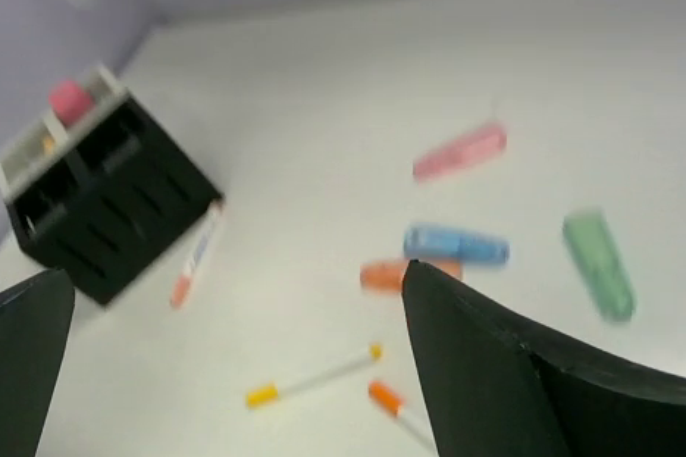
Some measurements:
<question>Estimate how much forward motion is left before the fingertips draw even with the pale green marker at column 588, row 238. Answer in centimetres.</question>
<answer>~16.8cm</answer>
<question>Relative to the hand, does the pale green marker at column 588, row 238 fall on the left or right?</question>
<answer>Right</answer>
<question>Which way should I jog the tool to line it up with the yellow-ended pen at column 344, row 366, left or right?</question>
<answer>Right</answer>
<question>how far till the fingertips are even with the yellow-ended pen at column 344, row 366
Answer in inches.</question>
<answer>~4.6in</answer>
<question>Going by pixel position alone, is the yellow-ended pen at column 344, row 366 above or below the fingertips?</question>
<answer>Below</answer>
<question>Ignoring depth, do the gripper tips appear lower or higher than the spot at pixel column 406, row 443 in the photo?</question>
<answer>Higher</answer>
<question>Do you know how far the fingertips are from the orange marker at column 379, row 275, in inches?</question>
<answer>~14.3in</answer>
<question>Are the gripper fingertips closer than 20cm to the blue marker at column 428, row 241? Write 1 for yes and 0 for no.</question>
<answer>0</answer>
